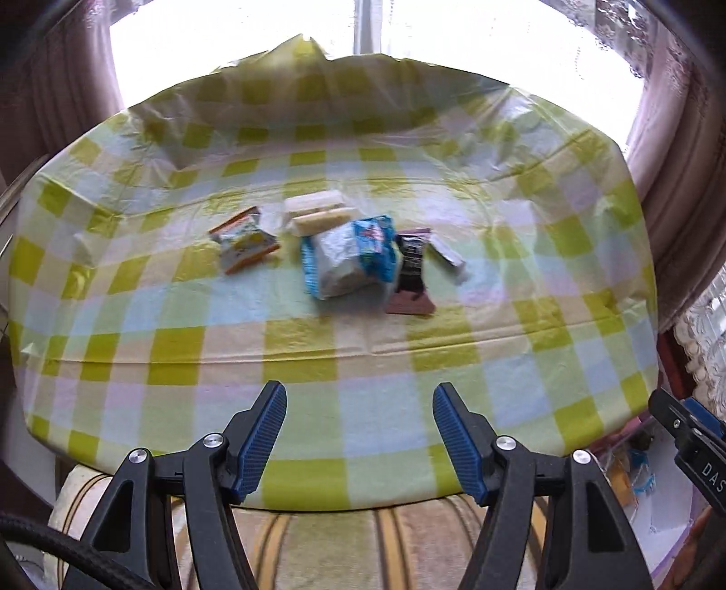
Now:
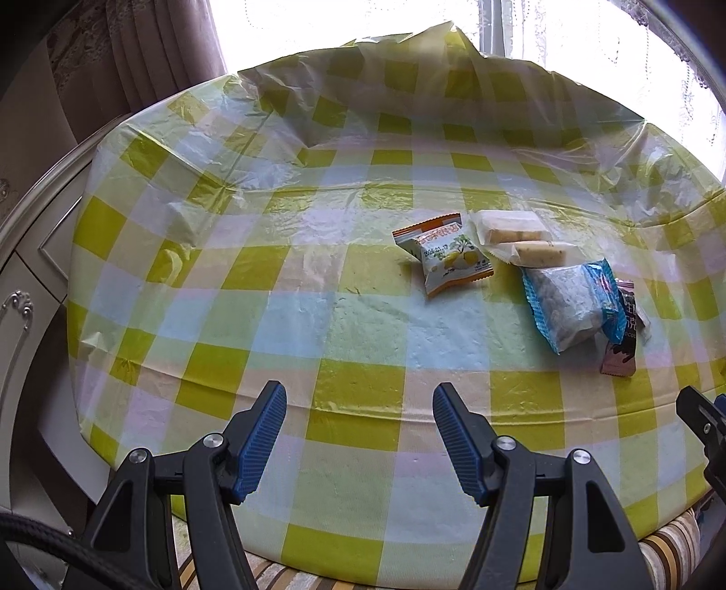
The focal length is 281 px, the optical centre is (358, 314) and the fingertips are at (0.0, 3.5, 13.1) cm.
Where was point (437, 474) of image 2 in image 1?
[222, 400]
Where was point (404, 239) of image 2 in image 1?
[216, 234]
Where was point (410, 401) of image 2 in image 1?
[206, 349]
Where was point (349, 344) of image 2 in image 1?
[173, 316]
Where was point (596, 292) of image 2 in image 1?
[357, 241]
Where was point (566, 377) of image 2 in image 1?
[342, 319]
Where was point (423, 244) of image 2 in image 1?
[222, 235]
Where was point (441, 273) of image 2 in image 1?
[233, 254]
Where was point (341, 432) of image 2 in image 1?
[165, 376]
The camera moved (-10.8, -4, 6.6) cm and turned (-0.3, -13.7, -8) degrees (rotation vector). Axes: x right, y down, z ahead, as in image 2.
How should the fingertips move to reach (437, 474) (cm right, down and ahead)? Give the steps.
In image 1: (222, 400)
Lens distortion: too large to triangulate
Estimated depth ≈ 13.8 cm
Right of the camera ≈ 4.6 cm
Down from the camera ≈ 9.2 cm
From the fingertips = (right, down, depth) - fingertips = (4.6, 9.2, 13.8) - (0.0, 3.5, 13.1) = (4.6, 5.7, 0.7) cm
If I closed now, would that point be between the fingertips? no
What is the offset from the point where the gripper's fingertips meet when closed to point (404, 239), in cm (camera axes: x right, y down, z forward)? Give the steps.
In image 1: (216, 234)
Lens distortion: too large to triangulate
Estimated depth ≈ 21.5 cm
Right of the camera ≈ 3.7 cm
Down from the camera ≈ -5.9 cm
From the fingertips = (right, down, depth) - fingertips = (3.7, -5.9, 21.5) - (0.0, 3.5, 13.1) = (3.7, -9.4, 8.4) cm
If I closed now, would that point be between the fingertips? no
